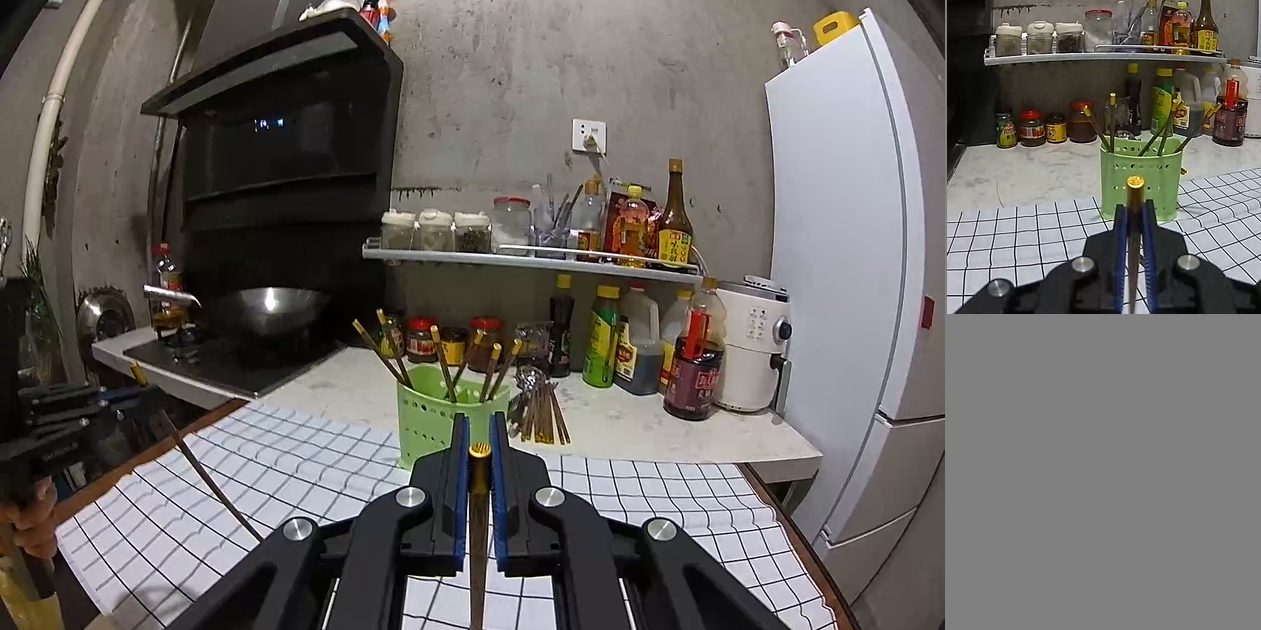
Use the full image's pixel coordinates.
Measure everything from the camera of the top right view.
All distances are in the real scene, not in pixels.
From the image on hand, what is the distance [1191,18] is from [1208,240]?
0.78m

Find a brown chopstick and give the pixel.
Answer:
(1134, 246)

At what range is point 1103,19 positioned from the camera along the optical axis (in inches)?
28.80

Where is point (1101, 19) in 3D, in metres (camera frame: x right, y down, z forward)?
(-0.016, -0.411, 0.730)

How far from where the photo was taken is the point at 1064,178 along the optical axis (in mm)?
638

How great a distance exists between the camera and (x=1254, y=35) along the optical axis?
38.14 inches

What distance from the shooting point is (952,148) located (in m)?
0.79

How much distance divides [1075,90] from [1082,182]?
0.38 meters

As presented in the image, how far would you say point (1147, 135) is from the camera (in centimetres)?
95.0

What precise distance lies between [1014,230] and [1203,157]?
1.825 ft

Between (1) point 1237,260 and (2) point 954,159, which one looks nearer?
(1) point 1237,260

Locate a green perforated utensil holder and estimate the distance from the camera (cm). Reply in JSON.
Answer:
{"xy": [1161, 195], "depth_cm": 45.2}

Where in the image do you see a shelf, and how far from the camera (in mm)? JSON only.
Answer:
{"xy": [1106, 57], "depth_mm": 737}

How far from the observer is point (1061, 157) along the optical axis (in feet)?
2.52

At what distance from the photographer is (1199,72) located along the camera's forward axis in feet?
3.00

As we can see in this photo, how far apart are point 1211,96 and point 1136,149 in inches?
21.56

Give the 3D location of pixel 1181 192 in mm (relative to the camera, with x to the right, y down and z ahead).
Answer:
(167, 78, 560)

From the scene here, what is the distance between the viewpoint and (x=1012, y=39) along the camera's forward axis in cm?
67.7

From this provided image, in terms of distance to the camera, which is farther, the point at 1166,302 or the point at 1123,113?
the point at 1123,113

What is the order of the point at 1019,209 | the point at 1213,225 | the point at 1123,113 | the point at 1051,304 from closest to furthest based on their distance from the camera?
1. the point at 1051,304
2. the point at 1213,225
3. the point at 1019,209
4. the point at 1123,113

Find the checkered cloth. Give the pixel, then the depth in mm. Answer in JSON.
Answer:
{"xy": [1001, 246], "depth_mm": 390}
